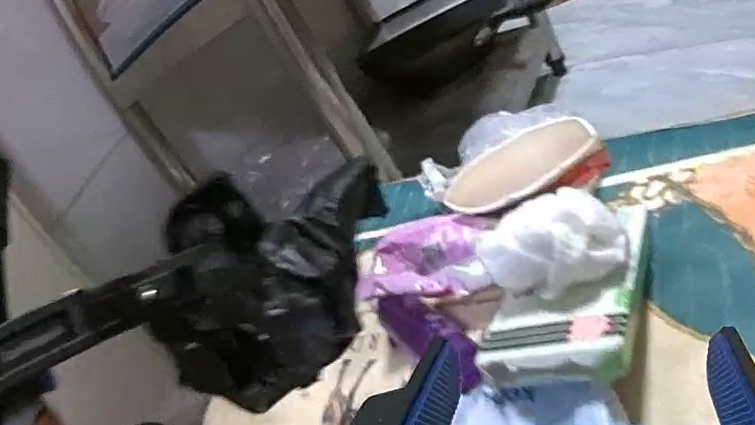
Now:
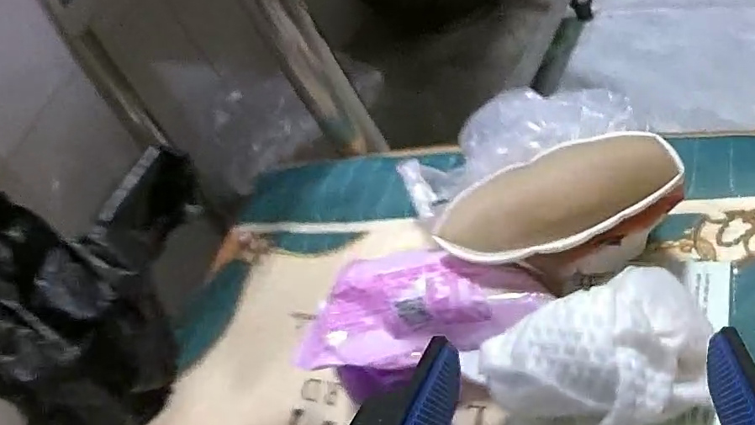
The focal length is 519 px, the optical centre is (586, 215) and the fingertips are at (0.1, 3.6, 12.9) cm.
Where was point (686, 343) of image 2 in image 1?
[595, 222]
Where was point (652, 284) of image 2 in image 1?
[573, 194]
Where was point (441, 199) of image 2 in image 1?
[448, 180]
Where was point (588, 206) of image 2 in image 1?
[540, 167]
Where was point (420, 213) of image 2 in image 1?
[435, 194]
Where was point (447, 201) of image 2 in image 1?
[452, 180]
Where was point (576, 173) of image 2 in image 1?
[531, 148]
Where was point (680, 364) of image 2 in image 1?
[593, 237]
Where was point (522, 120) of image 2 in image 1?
[499, 129]
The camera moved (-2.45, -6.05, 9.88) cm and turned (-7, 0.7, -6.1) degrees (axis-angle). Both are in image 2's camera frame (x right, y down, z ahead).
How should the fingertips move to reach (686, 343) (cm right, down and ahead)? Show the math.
Match in image 1: (595, 222)
Lens distortion: small
With the camera's turn undone = (595, 222) rotated by (7, -0.7, 6.1) degrees = (591, 159)
Disparity in y = 159 − 343 = -184 px
Pixels from centre = 159 − 215 = -56 px
Depth = (focal length × move down − pixels from centre × move ahead) ÷ disparity = (519 × (-6.05) − (-56) × 9.88) ÷ (-184) = (-3139.95 − (-553.28)) ÷ (-184) = -2586.67 ÷ (-184) = 14.1 cm
Right of the camera = (x − centre x) × depth ÷ focal length = (686 − 586) × 14.1 ÷ 519 = 2.7 cm
Down from the camera = (y − centre y) × depth ÷ focal length = (343 − 215) × 14.1 ÷ 519 = 3.5 cm
From the fingertips = (right, down, depth) − fingertips = (2.7, 3.5, 14.1) − (0.1, 3.6, 12.9) = (2.6, -0.1, 1.2) cm
Would the fingertips close on that exact spot? maybe
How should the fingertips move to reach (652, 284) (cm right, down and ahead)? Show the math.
Match in image 1: (573, 194)
Lens distortion: small
With the camera's turn undone = (573, 194) rotated by (7, -0.7, 6.1) degrees = (572, 128)
Disparity in y = 128 − 284 = -156 px
Pixels from centre = 128 − 215 = -87 px
Depth = (focal length × move down − pixels from centre × move ahead) ÷ disparity = (519 × (-6.05) − (-87) × 9.88) ÷ (-156) = (-3139.95 − (-859.56)) ÷ (-156) = -2280.39 ÷ (-156) = 14.6 cm
Right of the camera = (x − centre x) × depth ÷ focal length = (652 − 586) × 14.6 ÷ 519 = 1.9 cm
Down from the camera = (y − centre y) × depth ÷ focal length = (284 − 215) × 14.6 ÷ 519 = 1.9 cm
From the fingertips = (right, down, depth) − fingertips = (1.9, 1.9, 14.6) − (0.1, 3.6, 12.9) = (1.8, -1.7, 1.7) cm
Would the fingertips close on that exact spot? no
